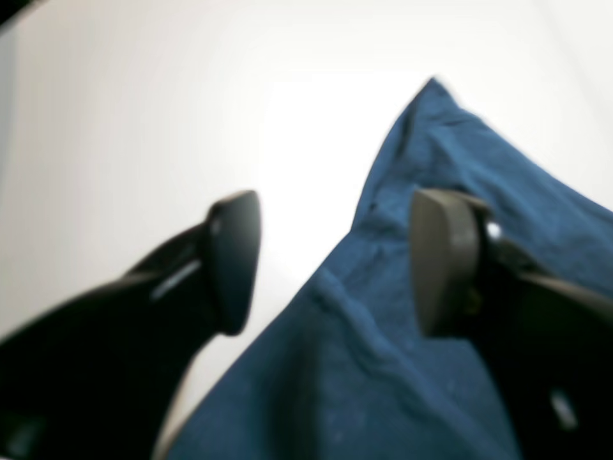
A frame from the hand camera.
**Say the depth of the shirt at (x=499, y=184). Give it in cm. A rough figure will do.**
24 cm

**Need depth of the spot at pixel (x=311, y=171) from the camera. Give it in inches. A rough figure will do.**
9 in

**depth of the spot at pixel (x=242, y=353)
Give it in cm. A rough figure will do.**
20 cm

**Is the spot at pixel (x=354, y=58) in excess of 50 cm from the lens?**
no

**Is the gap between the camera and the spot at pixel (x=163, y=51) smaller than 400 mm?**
yes

